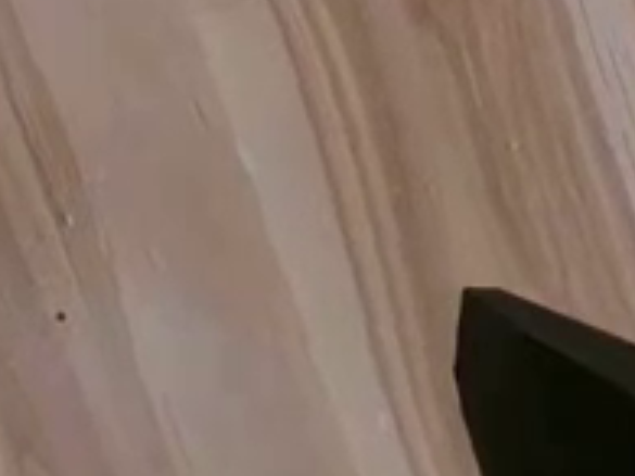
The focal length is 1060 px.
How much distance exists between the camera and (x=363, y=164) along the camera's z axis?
0.239 m

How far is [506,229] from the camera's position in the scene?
0.806ft

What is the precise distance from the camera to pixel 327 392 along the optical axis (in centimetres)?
24.4

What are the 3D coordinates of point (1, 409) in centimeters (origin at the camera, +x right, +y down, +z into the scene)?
(-7.1, 3.9, 23.3)

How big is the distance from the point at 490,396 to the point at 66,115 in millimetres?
145

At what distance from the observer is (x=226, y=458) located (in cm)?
24.3

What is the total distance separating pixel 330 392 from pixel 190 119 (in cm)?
6.8

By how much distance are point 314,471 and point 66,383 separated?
0.058 meters

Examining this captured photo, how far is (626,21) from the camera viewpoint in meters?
0.244

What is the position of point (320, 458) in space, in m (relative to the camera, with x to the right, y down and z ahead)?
(-0.001, 0.049, 0.246)

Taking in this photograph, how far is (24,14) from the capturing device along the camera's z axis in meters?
0.222

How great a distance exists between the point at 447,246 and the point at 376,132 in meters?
0.030

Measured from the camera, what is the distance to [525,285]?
248mm

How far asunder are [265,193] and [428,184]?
0.035 meters

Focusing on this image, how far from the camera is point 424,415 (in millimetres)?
248

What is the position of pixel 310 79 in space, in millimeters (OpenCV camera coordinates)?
(-2, -35, 234)

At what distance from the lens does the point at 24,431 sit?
0.770ft

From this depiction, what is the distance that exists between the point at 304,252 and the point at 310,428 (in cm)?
3.9

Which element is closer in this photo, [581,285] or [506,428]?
[506,428]

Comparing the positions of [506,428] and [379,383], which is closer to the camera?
[506,428]
